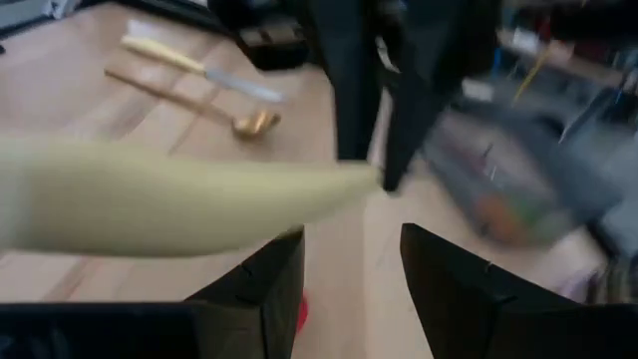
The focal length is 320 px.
1. Tell me how much farther the gripper must advance to line up with the cream-handled knife @ (x=143, y=45). (Unit: mm) Roughly is fine.
Looking down the gripper's axis, the fingertips are behind the cream-handled knife @ (x=143, y=45) by 361mm.
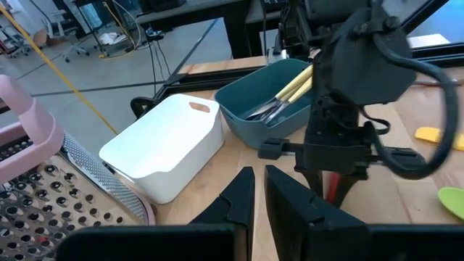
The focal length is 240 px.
2. Tell me how much farther the gripper must advance to line up with the green spoon. (Unit: mm) Roughly is fine.
Looking down the gripper's axis, the fingertips are behind the green spoon by 147mm.
